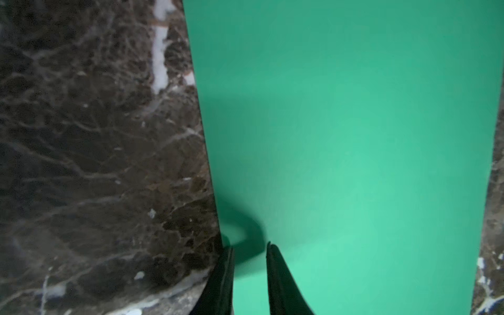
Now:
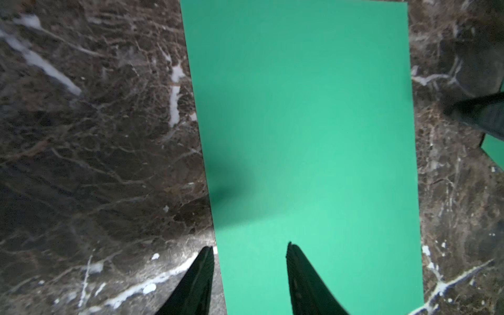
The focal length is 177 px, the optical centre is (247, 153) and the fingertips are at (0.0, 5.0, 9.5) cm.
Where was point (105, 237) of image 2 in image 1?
[65, 251]
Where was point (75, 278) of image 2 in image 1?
[28, 305]
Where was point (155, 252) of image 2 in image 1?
[139, 271]
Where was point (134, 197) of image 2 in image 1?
[104, 197]
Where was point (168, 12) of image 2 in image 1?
out of view
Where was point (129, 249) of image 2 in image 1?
[101, 267]
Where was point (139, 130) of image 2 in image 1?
[106, 97]
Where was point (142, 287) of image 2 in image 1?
[124, 312]
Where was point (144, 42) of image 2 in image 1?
out of view
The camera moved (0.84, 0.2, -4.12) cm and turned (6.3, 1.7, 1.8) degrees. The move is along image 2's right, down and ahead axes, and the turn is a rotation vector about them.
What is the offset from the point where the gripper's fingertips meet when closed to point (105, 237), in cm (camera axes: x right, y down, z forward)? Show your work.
In image 1: (65, 251)
Lens distortion: small
Without the rotation = (65, 251) rotated by (-6.3, -1.7, -1.8) degrees = (43, 289)
Shift in x = 43 - 105 = -62 px
Pixels from centre = 43 - 247 = -204 px
Depth = (focal length * move right - pixels from centre * move ahead) / shift = (177 * 0.84 - (-204) * (-4.12)) / (-62) = (148.68 - 840.48) / (-62) = -691.8 / (-62) = 11.2 cm
Right of the camera ≈ -9.1 cm
Down from the camera ≈ 5.0 cm
From the fingertips = (right, down, depth) - fingertips = (-9.1, 5.0, 11.2) - (0.0, 5.0, 9.5) = (-9.1, 0.0, 1.7) cm
Between the fingers? no
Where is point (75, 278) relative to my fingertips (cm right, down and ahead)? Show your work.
In image 1: (28, 305)
Lens distortion: small
Without the rotation = (28, 305) rotated by (-6.3, -1.7, -1.8) degrees = (-7, 359)
Shift in x = -7 - 75 = -82 px
Pixels from centre = -7 - 247 = -254 px
Depth = (focal length * move right - pixels from centre * move ahead) / shift = (177 * 0.84 - (-254) * (-4.12)) / (-82) = (148.68 - 1046.48) / (-82) = -897.8 / (-82) = 10.9 cm
Right of the camera ≈ -10.7 cm
Down from the camera ≈ 7.3 cm
From the fingertips = (right, down, depth) - fingertips = (-10.7, 7.3, 10.9) - (0.0, 5.0, 9.5) = (-10.7, 2.3, 1.4) cm
Between the fingers? no
